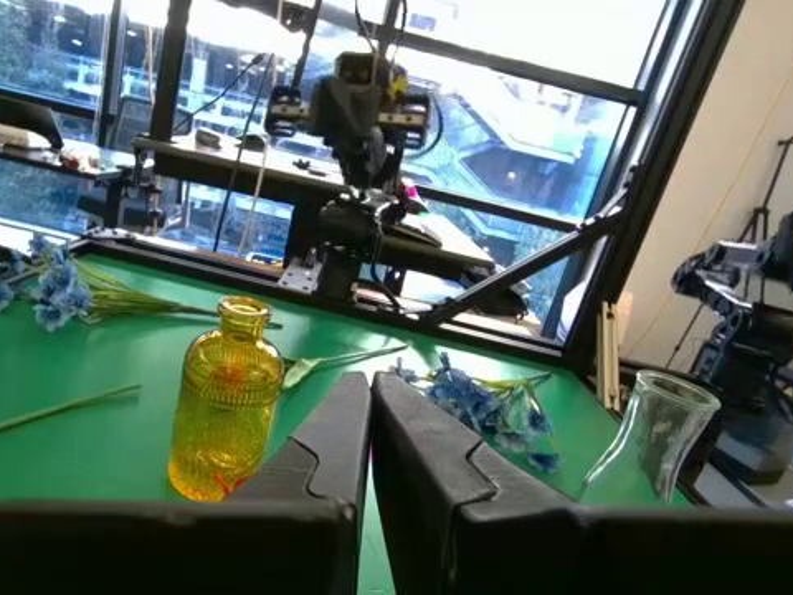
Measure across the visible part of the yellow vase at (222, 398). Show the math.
Physical span ≈ 6.3 cm
Endpoints: (180, 388), (274, 412)
Span in pixels = √((274 − 180)² + (412 − 388)²) = 97 px
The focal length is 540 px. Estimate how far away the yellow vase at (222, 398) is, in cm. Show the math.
Depth = focal length × physical span / span in pixels = 540 × 6.3 / 97 = 35.1 cm
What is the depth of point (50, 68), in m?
3.266
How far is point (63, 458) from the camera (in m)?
0.377
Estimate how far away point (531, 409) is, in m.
0.527
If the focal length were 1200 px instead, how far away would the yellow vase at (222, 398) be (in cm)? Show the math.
Depth = focal length × physical span / span in pixels = 1200 × 6.3 / 97 = 77.9 cm
